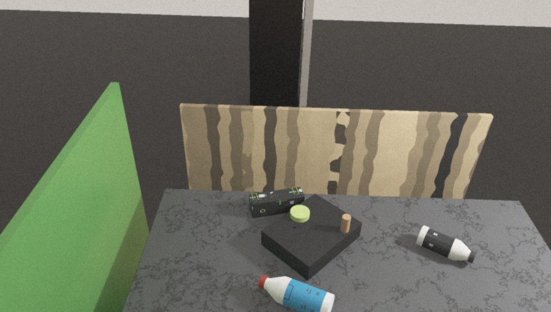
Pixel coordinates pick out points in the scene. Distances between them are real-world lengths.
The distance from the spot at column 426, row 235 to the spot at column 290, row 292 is 39.8 centimeters.
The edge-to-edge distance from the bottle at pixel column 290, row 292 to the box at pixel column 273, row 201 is 22.6 centimeters.
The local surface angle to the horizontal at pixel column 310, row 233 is 0°.
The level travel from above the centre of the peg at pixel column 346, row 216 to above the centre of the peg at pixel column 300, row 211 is 12.3 centimeters.
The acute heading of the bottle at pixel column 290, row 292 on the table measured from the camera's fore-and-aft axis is 67°.
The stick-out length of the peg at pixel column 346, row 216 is 4.6 centimeters.
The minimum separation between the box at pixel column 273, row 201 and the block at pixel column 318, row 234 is 0.9 centimeters.
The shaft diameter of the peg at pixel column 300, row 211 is 5.1 centimeters.
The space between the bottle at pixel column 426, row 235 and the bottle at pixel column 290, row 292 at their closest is 29.4 centimeters.
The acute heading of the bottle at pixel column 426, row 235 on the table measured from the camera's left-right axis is 34°.
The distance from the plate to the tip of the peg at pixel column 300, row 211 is 1.5 centimeters.
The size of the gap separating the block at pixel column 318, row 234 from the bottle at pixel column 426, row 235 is 14.3 centimeters.
